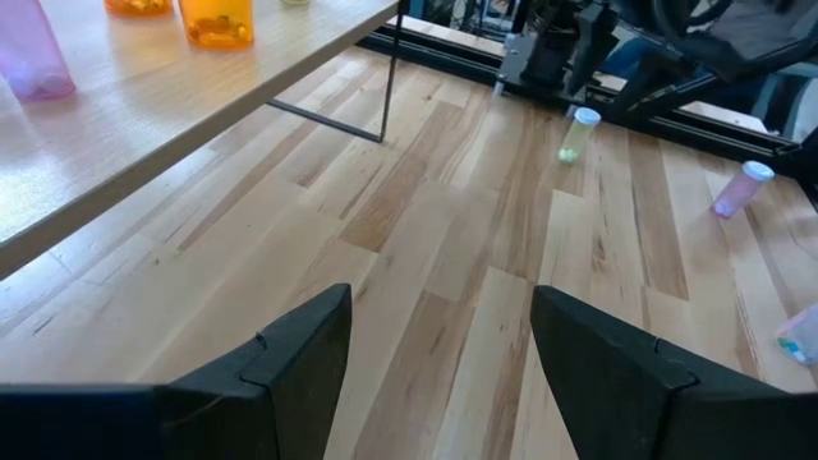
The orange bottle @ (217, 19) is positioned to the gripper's left.
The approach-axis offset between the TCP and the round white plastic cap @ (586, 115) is 38.4 cm.
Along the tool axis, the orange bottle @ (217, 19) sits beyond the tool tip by 16.8 cm.
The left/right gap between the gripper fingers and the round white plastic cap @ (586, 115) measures 18.3 cm right.
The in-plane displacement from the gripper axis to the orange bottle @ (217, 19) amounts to 12.3 cm left and 9.1 cm up.
